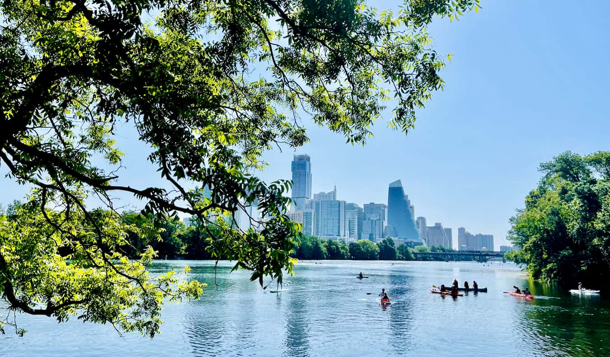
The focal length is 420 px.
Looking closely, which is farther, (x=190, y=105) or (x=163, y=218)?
(x=190, y=105)

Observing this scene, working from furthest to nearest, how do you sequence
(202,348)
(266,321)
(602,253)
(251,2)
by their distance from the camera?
(602,253)
(266,321)
(202,348)
(251,2)

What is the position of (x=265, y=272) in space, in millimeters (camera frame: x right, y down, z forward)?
(-348, 840, 3705)

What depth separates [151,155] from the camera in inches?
173

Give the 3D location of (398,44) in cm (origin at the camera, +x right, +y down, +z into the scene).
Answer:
(131, -188, 584)

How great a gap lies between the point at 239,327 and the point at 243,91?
58.3ft

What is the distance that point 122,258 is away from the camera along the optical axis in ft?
26.9

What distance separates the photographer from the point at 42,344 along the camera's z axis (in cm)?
1848

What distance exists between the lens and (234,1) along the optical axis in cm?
466

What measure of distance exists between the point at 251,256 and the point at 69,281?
17.5ft

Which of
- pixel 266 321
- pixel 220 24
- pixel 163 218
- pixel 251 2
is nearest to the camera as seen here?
pixel 163 218

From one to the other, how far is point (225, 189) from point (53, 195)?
480 centimetres

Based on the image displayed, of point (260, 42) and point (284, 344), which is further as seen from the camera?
point (284, 344)

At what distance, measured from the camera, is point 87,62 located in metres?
4.88

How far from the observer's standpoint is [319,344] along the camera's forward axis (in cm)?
1947

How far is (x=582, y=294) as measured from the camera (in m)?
36.8

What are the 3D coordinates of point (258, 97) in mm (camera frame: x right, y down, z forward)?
(-886, -1552, 7953)

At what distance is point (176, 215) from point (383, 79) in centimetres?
364

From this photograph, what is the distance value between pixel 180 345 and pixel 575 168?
49.8 m

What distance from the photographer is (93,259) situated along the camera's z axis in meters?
7.70

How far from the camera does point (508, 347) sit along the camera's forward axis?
1911cm

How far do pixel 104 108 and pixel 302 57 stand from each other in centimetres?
316

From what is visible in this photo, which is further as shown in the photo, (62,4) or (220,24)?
(220,24)
